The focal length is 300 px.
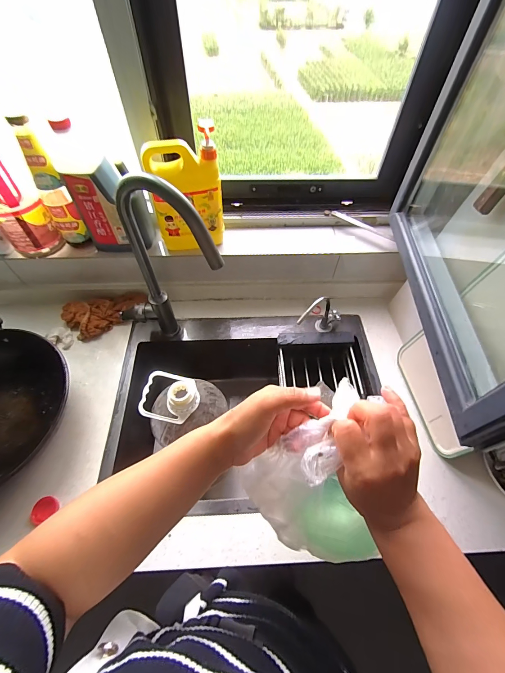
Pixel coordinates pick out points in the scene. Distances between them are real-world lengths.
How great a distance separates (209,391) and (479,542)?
21.54 inches

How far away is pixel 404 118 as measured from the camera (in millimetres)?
661

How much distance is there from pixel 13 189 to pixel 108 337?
0.357m

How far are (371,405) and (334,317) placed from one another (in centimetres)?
51.6

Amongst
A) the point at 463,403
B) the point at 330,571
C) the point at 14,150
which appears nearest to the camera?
the point at 463,403

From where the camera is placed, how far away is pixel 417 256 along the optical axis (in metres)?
0.595

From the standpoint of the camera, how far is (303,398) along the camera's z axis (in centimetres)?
29.0

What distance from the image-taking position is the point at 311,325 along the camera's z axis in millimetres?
793

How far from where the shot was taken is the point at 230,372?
112.9 cm

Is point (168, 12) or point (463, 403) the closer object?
point (463, 403)

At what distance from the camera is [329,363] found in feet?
2.671

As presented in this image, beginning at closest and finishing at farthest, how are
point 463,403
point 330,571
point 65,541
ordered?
point 65,541 → point 463,403 → point 330,571

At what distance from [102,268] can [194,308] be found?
26.1 cm

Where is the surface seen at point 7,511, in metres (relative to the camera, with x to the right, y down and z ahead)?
(-0.421, 0.302, 0.521)

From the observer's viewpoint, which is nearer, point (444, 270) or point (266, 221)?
point (444, 270)

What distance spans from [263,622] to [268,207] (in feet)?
2.669

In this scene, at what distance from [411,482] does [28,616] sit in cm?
32.2

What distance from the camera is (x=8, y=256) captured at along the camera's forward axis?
0.713 meters

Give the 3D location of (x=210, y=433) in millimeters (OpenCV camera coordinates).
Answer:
(-42, 97, 301)

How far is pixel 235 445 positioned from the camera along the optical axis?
29.9 centimetres

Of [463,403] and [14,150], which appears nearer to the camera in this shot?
[463,403]

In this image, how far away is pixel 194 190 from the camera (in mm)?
609

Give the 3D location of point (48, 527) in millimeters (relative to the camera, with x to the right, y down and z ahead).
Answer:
(-176, 165, 262)
